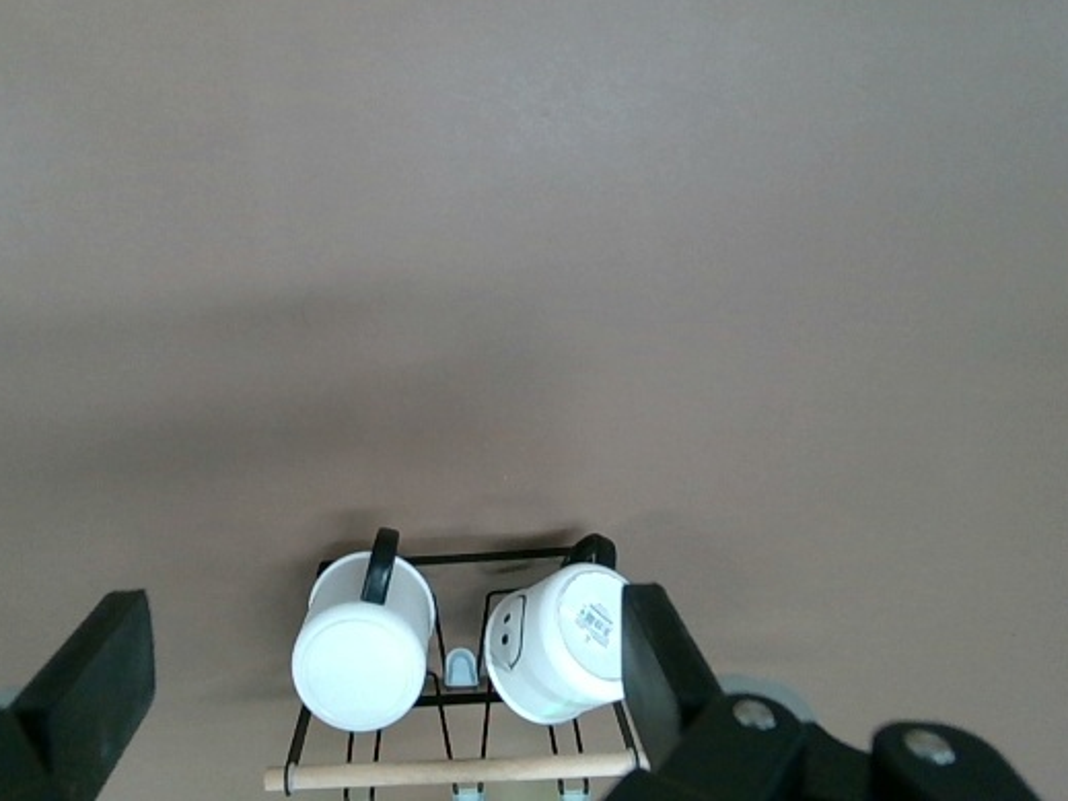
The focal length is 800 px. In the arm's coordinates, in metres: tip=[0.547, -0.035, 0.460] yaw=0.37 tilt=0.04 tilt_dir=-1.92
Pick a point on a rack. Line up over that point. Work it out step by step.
Rack: at (457, 771)
Where the gripper would land: (435, 302)
Offset right in the picture: about 0.012 m
Offset up in the picture: about -0.271 m
Picture right, in the arm's axes = (cos(yaw), sin(yaw)) = (cos(0.37), sin(0.37)) = (0.932, 0.362)
Picture up, in the arm's axes = (-sin(yaw), cos(yaw)) = (-0.362, 0.932)
Move = offset right * picture right + offset up * picture up = 0.012 * (0.932, 0.362) + (-0.271) * (-0.362, 0.932) = (0.109, -0.248) m
New position = tip + move = (0.547, -0.035) + (0.109, -0.248) = (0.656, -0.283) m
Length of the move = sqrt(0.109^2 + (-0.248)^2) = 0.271 m
Lined up before moving (within 0.02 m)? 0.271 >= 0.02, so no
